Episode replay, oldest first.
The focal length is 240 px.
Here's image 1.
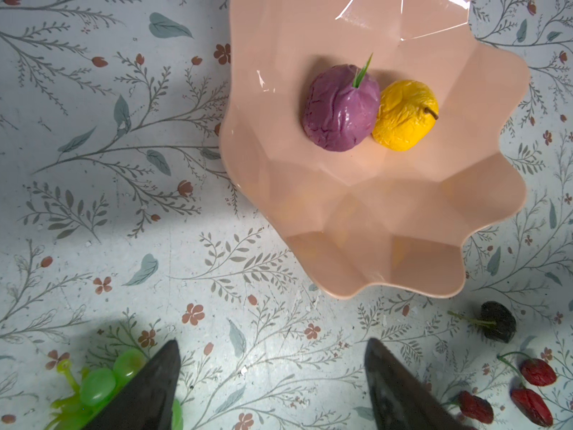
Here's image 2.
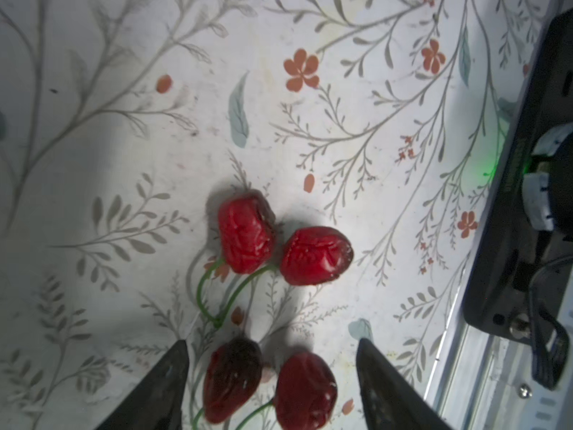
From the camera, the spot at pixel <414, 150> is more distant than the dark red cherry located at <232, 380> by 5 centimetres.
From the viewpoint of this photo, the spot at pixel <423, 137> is 14 centimetres away.
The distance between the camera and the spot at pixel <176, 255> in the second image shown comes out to 11 centimetres.
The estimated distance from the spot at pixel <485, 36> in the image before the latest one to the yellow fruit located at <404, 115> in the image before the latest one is 21 centimetres.
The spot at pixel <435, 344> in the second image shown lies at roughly 16 centimetres from the camera.
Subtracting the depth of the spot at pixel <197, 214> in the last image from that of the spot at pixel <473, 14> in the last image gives 3 centimetres.
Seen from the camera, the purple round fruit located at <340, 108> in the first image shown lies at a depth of 17 centimetres.
